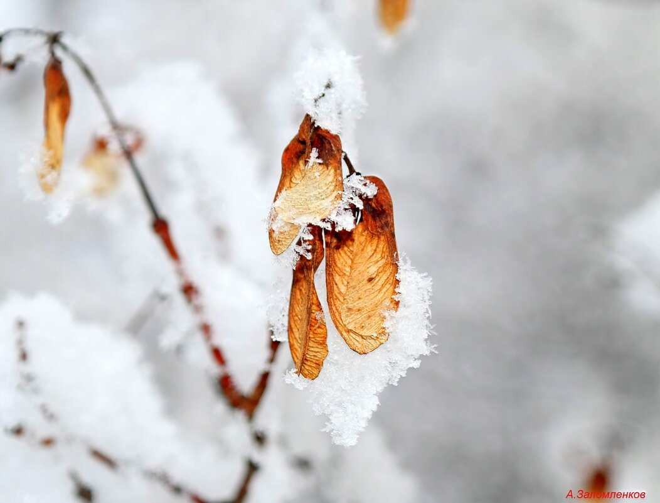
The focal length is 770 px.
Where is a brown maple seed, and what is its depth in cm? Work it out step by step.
Pixel: (364, 273)
Endpoints: (356, 351), (374, 176)
Span in pixels = sqrt((374 - 356)^2 + (351 - 176)^2) = 176 px
Actual span ≈ 2.5 cm
Depth = focal length * actual span / span in pixels = 770 * 2.5 / 176 = 10.9 cm
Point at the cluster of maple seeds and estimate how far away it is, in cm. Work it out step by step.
Pixel: (342, 252)
Endpoints: (308, 115), (352, 349)
Span in pixels = sqrt((352 - 308)^2 + (349 - 115)^2) = 238 px
Actual span ≈ 3.4 cm
Depth = focal length * actual span / span in pixels = 770 * 3.4 / 238 = 11.0 cm
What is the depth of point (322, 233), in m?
0.112
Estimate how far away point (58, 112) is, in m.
0.135
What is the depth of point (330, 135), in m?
0.109
